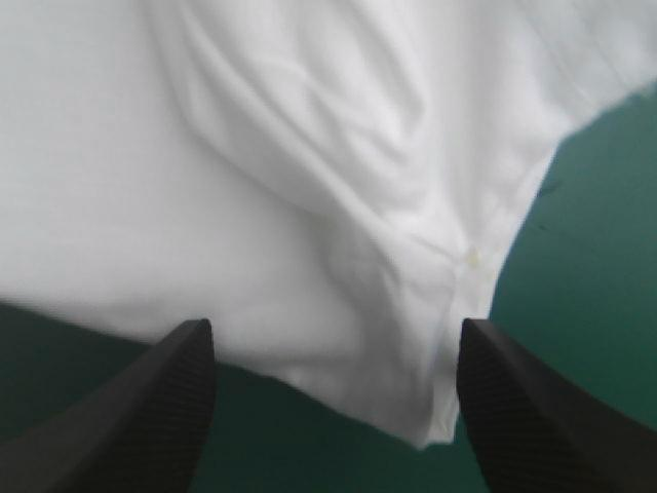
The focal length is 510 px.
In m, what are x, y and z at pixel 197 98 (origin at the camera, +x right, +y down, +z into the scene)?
(-0.030, -0.028, 0.116)

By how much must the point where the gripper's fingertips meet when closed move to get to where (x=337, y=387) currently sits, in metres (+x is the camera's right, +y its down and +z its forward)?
(0.001, 0.013, 0.018)

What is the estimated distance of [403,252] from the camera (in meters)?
0.13

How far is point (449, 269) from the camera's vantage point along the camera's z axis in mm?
132

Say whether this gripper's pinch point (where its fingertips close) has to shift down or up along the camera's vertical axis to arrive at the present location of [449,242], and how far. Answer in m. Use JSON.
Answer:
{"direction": "up", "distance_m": 0.027}

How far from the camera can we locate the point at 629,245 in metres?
0.14

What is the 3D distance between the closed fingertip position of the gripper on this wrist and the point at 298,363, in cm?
1.8

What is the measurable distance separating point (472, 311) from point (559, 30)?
73mm

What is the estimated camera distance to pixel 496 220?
0.13 meters

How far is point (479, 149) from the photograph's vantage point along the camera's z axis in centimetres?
12.6

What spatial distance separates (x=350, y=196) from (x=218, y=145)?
34mm

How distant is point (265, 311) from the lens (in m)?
0.13

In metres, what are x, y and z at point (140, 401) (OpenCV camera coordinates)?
(-0.031, 0.029, 0.083)

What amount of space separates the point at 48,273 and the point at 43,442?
0.07m

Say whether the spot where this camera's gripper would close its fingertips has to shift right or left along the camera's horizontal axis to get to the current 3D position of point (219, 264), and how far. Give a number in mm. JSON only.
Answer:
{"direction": "left", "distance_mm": 29}

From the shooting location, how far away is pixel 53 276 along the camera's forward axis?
127 millimetres

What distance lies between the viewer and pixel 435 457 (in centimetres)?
15.3

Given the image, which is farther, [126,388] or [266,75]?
[266,75]

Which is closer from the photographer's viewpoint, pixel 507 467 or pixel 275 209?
pixel 507 467

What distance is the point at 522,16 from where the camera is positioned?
0.12 metres

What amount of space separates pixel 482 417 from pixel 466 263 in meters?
0.04

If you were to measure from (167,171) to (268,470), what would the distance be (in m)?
0.09

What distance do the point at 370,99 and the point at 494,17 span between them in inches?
1.31

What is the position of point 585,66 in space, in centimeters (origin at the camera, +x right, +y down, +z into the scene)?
(6.1, -3.7, 12.2)
